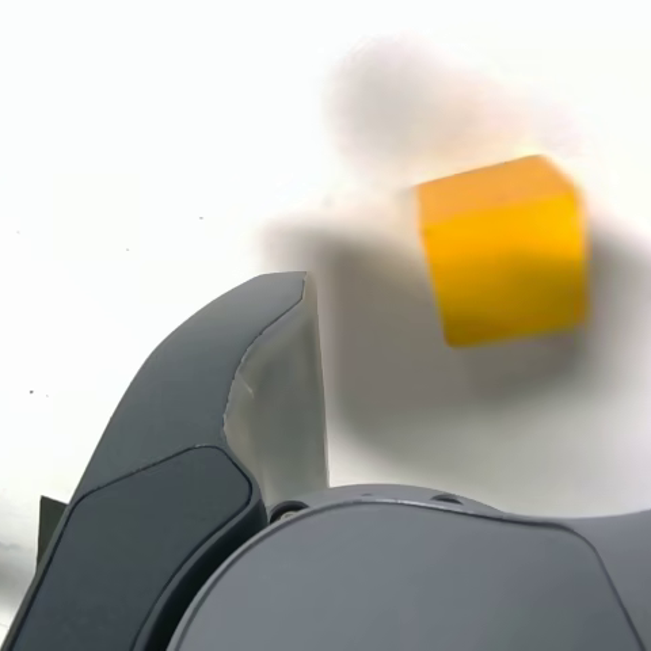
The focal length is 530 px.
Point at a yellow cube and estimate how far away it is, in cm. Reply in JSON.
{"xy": [501, 227], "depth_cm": 13.7}
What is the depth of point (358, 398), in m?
0.221
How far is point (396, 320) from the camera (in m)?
0.200
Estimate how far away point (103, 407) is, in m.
0.243
